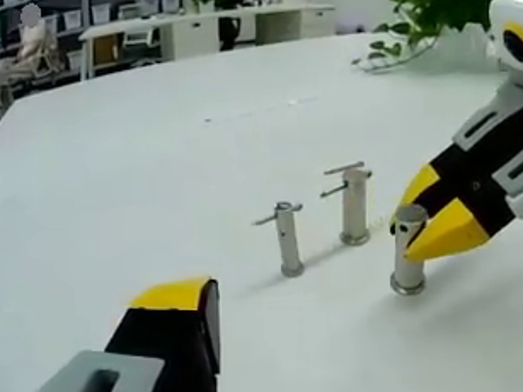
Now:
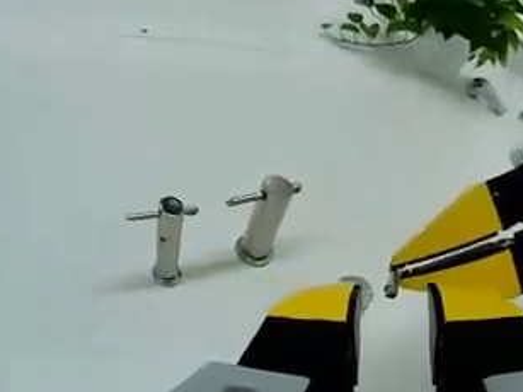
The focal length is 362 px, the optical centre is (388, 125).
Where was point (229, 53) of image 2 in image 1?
[283, 112]
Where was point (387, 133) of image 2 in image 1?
[437, 125]
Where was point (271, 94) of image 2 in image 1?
[330, 129]
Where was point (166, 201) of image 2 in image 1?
[277, 204]
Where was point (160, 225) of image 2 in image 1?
[279, 223]
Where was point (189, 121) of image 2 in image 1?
[273, 168]
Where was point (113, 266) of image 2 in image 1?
[249, 277]
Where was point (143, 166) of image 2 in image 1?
[250, 208]
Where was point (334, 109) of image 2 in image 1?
[386, 122]
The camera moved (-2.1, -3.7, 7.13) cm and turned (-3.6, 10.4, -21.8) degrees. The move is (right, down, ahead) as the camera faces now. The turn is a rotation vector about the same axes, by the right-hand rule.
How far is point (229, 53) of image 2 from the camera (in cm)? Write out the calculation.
Match in image 1: (283, 112)
Lens distortion: too large to triangulate
Depth ≈ 46.5 cm
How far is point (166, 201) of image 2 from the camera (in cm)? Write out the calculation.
Match in image 1: (277, 204)
Lens distortion: too large to triangulate
Depth ≈ 14.9 cm
